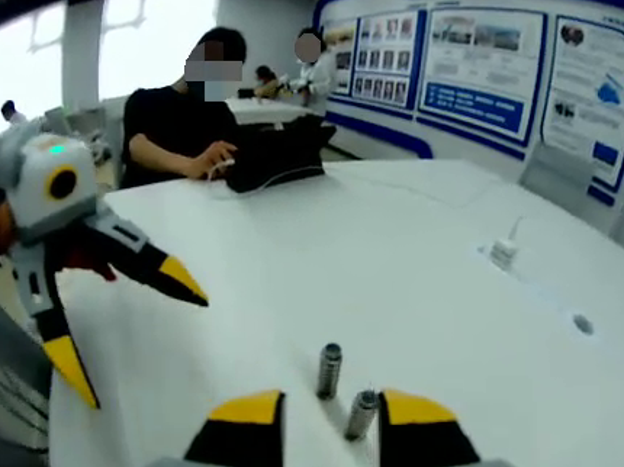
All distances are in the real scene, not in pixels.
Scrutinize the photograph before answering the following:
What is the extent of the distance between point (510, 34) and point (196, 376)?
2594 millimetres

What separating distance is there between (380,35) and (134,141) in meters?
3.118

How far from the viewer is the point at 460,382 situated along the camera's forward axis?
0.228 meters

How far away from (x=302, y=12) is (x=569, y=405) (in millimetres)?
5299

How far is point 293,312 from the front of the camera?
0.998 ft

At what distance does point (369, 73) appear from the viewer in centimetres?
316.2

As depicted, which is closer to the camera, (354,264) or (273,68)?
(354,264)

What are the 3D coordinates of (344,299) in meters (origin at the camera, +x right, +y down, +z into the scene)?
(0.035, 0.072, 0.327)

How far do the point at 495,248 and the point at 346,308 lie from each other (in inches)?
10.10

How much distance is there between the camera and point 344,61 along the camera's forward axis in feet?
11.650

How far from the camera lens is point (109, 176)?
2.757 meters

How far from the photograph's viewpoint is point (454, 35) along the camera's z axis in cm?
200.5

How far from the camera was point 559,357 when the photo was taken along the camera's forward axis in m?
0.238

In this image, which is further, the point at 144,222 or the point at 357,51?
the point at 357,51

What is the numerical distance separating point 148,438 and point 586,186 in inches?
79.45

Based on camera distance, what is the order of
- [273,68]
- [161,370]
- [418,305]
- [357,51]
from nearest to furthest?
[161,370], [418,305], [357,51], [273,68]

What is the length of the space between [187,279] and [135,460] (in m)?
0.150

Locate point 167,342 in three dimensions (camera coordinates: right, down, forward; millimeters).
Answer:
(-138, 101, 253)

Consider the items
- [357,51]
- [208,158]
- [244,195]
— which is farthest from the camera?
[357,51]

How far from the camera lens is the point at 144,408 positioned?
18.8 cm

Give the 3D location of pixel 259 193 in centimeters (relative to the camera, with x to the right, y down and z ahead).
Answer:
(-10.3, -7.7, 58.3)

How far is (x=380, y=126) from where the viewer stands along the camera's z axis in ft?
10.559

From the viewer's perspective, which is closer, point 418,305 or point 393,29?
point 418,305
